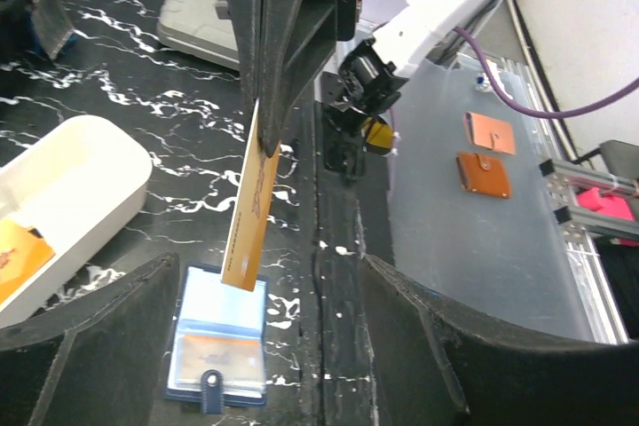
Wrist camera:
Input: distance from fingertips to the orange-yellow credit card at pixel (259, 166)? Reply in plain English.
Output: From the fingertips, the distance to the orange-yellow credit card at pixel (259, 166) comes to 5.2 cm.
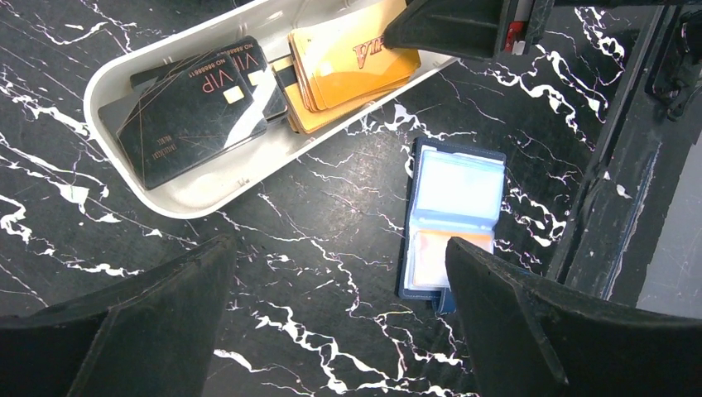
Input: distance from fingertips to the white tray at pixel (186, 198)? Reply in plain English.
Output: From the fingertips, the distance to the white tray at pixel (186, 198) comes to 18.0 cm.
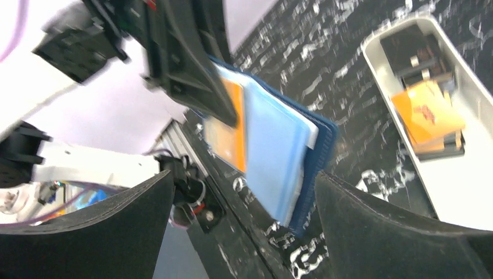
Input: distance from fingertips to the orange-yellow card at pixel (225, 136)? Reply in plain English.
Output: From the fingertips, the distance to the orange-yellow card at pixel (225, 136) comes to 9.4 cm.
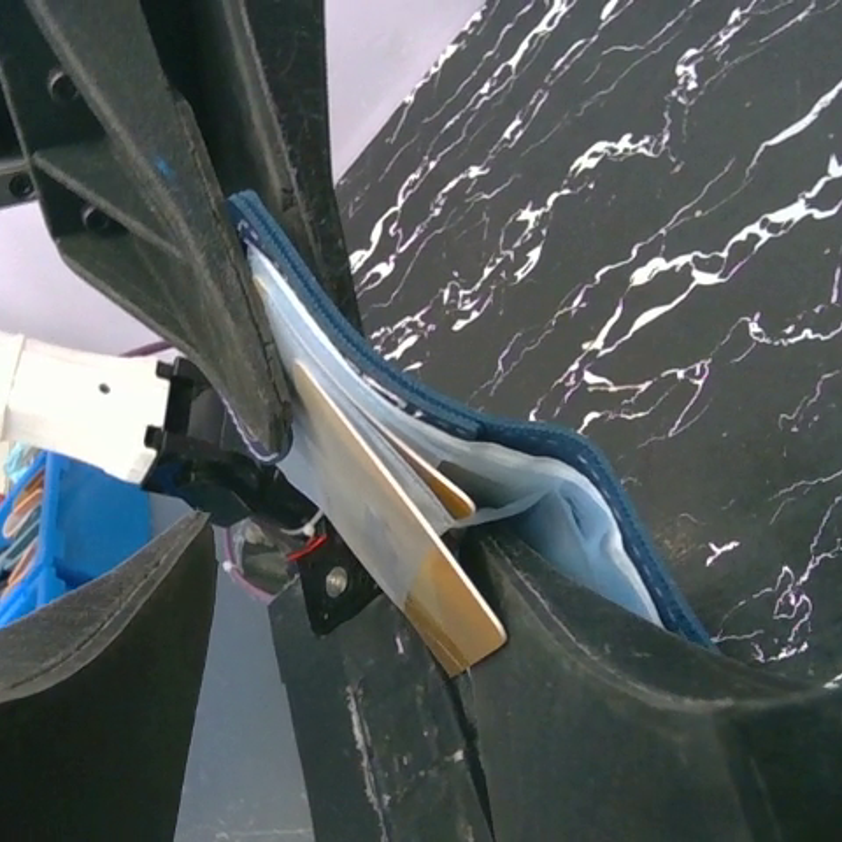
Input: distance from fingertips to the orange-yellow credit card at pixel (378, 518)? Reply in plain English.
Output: From the fingertips, the distance to the orange-yellow credit card at pixel (378, 518) comes to 2.6 cm.
